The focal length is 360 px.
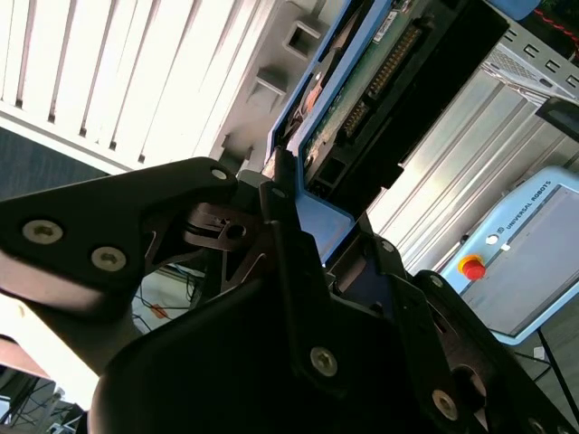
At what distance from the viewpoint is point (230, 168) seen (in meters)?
0.480

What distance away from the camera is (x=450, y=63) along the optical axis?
0.110 meters

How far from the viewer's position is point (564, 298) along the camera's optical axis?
0.581 m

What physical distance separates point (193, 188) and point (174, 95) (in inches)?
15.29

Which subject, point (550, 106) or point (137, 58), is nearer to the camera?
point (550, 106)

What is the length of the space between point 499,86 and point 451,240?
0.755 ft

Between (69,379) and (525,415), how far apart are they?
0.321 ft

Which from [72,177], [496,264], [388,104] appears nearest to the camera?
[388,104]

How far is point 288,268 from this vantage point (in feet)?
0.274

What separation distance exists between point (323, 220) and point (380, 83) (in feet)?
0.162

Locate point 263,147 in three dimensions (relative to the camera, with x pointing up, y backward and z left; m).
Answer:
(0.087, -0.465, 0.032)

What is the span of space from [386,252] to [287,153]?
60mm

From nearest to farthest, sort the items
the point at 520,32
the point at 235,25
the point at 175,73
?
1. the point at 520,32
2. the point at 235,25
3. the point at 175,73

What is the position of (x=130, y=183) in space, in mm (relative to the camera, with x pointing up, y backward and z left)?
(8, -89, 39)

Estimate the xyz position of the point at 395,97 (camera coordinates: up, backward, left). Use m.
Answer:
(0.038, -0.116, -0.035)

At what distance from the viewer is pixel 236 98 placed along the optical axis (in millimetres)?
437

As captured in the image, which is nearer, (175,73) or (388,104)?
(388,104)

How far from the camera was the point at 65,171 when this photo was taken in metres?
1.380

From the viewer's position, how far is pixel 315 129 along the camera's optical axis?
0.493ft

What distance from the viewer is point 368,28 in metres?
0.128

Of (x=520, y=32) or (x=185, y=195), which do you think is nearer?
(x=185, y=195)

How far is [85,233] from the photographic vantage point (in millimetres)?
71

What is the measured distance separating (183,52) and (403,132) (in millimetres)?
373
